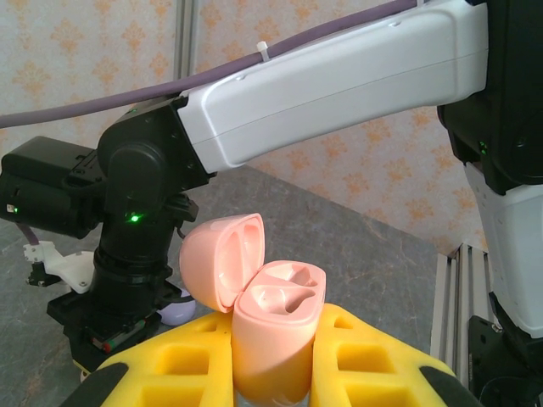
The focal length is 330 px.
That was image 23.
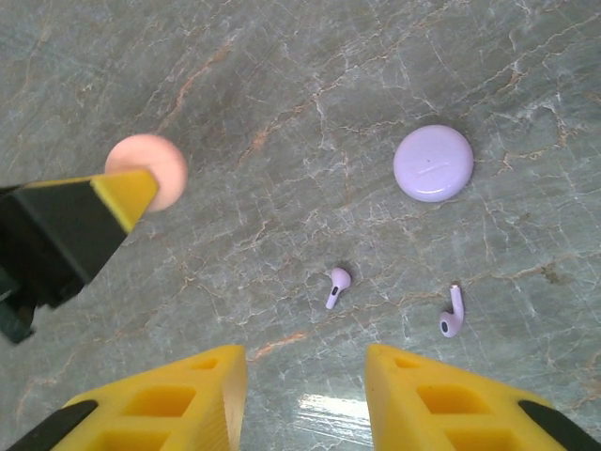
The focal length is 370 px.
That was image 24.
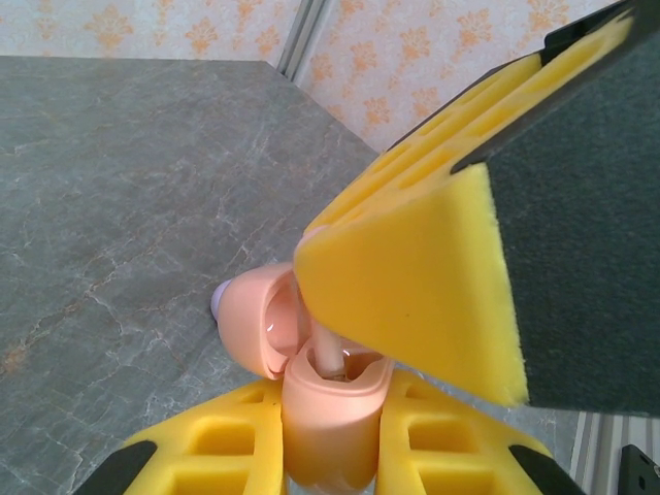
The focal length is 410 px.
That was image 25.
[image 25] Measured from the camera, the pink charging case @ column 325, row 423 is 0.07 m away.
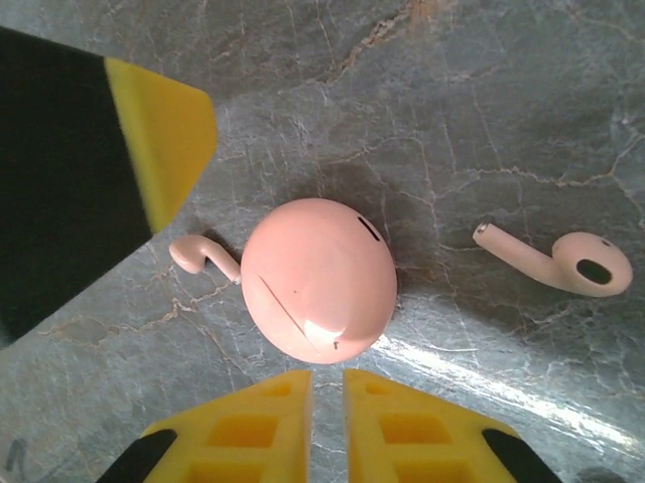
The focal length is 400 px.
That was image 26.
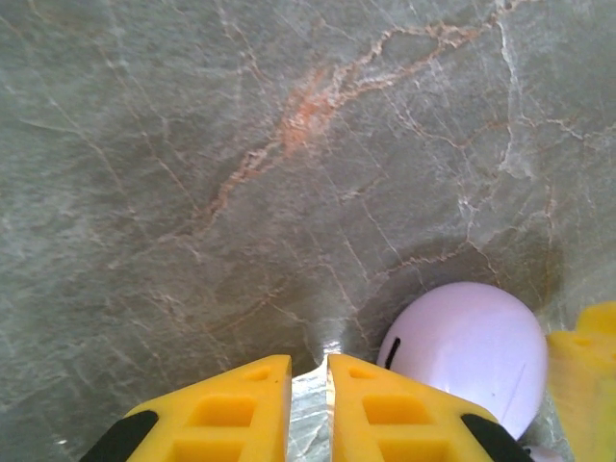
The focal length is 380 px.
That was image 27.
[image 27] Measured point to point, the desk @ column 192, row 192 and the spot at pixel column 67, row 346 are 0.04 m apart.
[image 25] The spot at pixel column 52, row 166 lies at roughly 0.36 m from the camera.
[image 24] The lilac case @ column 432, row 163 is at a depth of 0.23 m.
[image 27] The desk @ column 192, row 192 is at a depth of 0.08 m.
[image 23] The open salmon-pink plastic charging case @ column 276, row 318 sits 0.07 m from the camera.
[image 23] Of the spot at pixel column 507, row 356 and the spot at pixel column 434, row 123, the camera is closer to the spot at pixel column 507, row 356.
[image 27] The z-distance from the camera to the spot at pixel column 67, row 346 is 0.08 m.
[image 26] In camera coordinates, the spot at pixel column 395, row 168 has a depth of 0.11 m.
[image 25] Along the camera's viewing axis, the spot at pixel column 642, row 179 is 0.05 m out.
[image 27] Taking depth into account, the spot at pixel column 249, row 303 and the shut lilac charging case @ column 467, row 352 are 0.05 m apart.
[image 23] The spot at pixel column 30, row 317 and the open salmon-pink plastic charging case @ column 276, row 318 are 0.41 m apart.
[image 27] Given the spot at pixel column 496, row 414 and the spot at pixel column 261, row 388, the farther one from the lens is the spot at pixel column 496, row 414.
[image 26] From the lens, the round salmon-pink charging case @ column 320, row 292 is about 0.11 m away.
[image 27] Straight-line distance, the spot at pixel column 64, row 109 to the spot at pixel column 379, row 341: 0.09 m.
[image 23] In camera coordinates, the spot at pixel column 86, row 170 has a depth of 0.24 m.
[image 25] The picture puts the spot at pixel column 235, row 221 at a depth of 0.42 m.
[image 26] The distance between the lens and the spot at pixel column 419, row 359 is 0.12 m.
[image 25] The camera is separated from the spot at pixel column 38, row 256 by 0.30 m.
